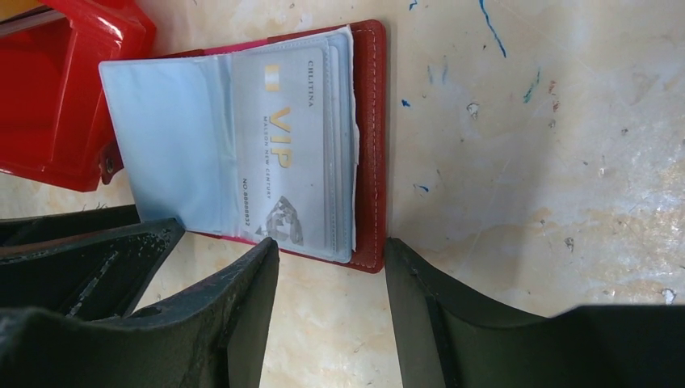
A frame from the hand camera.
Right now, the pale credit card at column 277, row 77 is 8 cm from the gripper tips.
